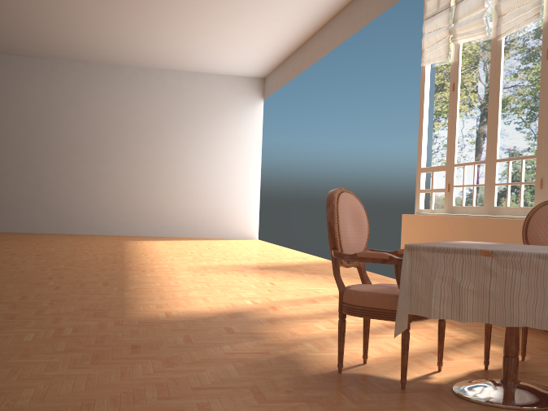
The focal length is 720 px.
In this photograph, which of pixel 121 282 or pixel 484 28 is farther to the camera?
pixel 121 282

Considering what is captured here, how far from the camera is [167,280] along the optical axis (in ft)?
25.2

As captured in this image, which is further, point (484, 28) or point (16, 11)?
point (16, 11)

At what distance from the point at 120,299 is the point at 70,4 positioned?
7629 millimetres

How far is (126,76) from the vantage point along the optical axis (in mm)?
17374

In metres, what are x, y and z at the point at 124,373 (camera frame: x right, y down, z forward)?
(-0.70, 0.80, 3.44)

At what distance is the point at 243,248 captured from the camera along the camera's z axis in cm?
1395

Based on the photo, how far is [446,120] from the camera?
23.8 feet

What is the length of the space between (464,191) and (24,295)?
4.04 metres

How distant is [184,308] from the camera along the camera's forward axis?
563 cm

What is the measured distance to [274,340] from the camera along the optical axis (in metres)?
4.40

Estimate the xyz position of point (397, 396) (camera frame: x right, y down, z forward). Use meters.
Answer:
(0.55, 0.85, 3.14)

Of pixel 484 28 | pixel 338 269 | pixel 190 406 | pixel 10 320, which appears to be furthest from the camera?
pixel 484 28

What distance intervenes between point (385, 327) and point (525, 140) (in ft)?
6.61

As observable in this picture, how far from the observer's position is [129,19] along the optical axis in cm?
1300

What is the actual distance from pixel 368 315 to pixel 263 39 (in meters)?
11.2

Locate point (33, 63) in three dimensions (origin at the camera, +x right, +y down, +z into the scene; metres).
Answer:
(-5.45, -3.21, 16.97)

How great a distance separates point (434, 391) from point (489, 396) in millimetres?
270

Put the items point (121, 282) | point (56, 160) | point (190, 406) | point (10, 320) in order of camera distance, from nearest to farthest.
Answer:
point (190, 406), point (10, 320), point (121, 282), point (56, 160)

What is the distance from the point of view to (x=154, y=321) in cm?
501

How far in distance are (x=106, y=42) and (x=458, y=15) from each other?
31.7 feet

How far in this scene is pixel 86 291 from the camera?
650 cm

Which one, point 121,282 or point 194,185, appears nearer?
point 121,282
